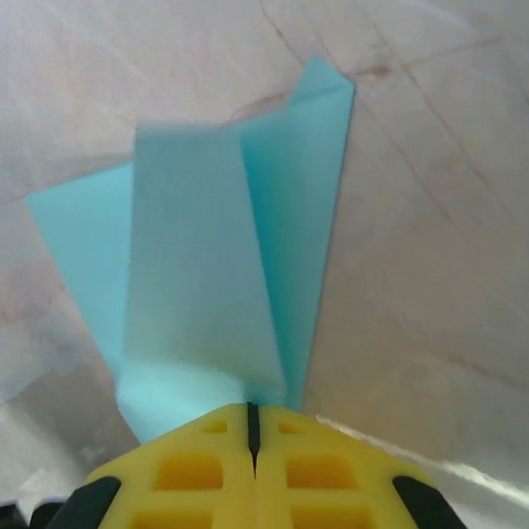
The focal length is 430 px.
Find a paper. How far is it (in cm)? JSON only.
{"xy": [201, 322], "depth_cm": 9.6}
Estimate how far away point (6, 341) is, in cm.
17.3
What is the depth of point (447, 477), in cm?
8.0
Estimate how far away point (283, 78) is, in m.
0.067
